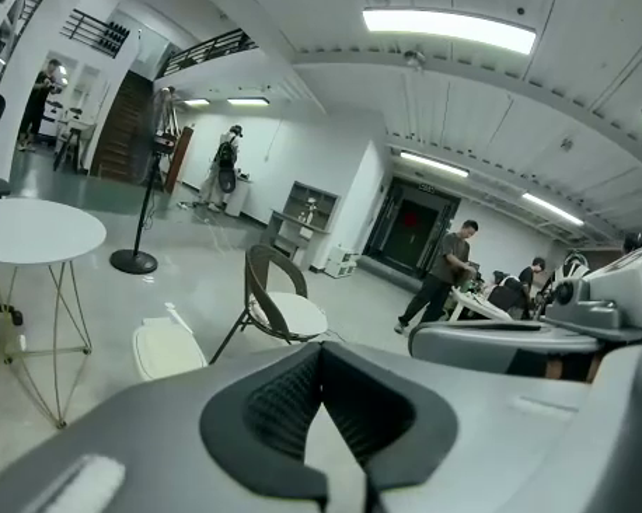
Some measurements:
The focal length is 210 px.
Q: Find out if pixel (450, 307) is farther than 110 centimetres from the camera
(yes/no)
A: Yes.
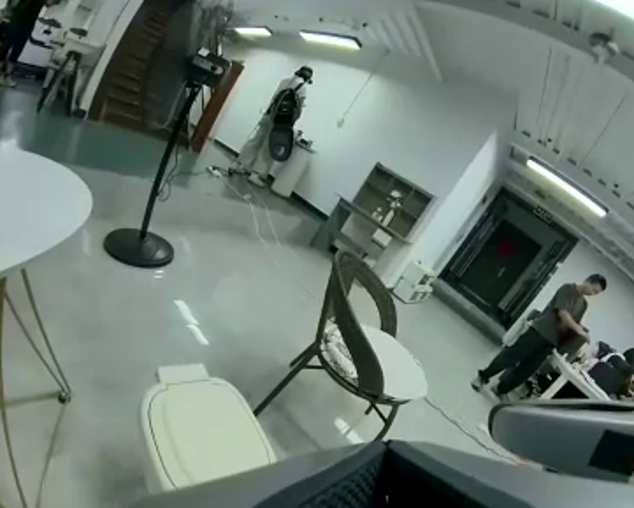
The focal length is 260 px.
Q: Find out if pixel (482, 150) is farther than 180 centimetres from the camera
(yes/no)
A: Yes.
